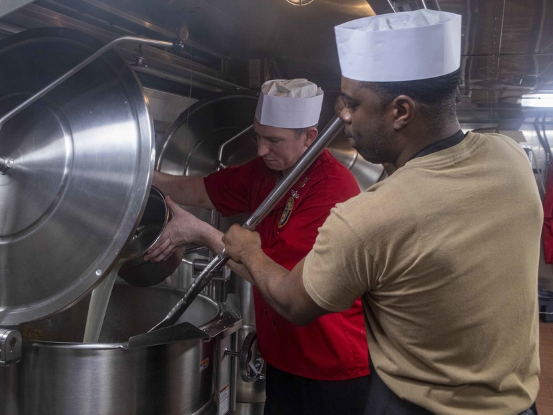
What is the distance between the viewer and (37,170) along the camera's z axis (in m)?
1.03

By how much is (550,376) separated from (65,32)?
12.8 ft

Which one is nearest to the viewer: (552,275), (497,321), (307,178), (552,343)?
(497,321)

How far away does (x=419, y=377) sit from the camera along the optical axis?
94 centimetres

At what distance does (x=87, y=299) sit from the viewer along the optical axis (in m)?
1.63

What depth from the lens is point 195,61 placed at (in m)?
2.07

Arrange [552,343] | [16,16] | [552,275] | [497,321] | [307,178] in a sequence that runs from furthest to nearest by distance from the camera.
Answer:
1. [552,275]
2. [552,343]
3. [307,178]
4. [16,16]
5. [497,321]

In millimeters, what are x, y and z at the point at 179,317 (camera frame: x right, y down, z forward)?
(-252, 286, 1448)

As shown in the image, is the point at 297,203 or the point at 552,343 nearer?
the point at 297,203

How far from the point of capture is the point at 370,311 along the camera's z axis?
1.00 metres

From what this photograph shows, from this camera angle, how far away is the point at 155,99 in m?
2.00

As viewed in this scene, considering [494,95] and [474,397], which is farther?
[494,95]

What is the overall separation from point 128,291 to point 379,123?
3.48 ft

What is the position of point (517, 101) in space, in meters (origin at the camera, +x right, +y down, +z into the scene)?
(1.58, -0.69, 3.64)

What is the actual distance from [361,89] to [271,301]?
427 millimetres

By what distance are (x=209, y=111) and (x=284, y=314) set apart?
1233 mm

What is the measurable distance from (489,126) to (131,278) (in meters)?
4.20

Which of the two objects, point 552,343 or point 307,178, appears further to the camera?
point 552,343

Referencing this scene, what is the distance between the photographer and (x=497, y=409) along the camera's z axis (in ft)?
3.06

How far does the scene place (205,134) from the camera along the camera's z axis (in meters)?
2.12

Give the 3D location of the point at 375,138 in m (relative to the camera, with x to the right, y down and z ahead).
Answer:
(0.17, -0.12, 0.95)

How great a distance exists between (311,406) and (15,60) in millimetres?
1109

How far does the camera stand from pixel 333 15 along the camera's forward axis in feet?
6.09
